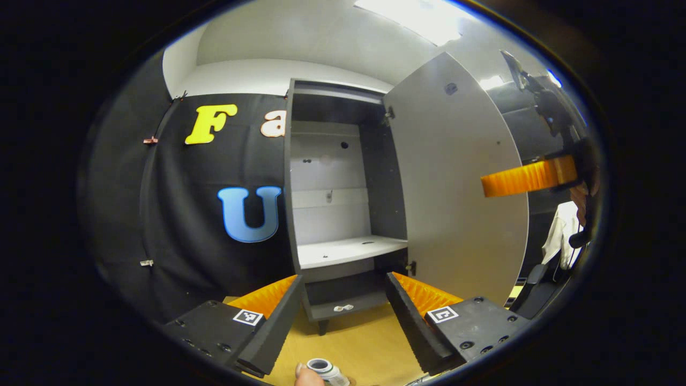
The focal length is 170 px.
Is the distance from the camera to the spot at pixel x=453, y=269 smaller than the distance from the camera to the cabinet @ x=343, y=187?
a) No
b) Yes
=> b
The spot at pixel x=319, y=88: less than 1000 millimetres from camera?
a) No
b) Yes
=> b
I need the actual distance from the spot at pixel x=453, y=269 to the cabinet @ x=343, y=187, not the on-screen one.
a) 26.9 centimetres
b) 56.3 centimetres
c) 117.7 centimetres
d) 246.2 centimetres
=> b
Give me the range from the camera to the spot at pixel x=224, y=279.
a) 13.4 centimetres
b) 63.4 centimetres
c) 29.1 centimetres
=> b
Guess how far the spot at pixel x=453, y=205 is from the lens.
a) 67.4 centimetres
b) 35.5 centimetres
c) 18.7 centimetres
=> b
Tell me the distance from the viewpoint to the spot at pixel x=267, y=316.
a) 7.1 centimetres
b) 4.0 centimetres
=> a
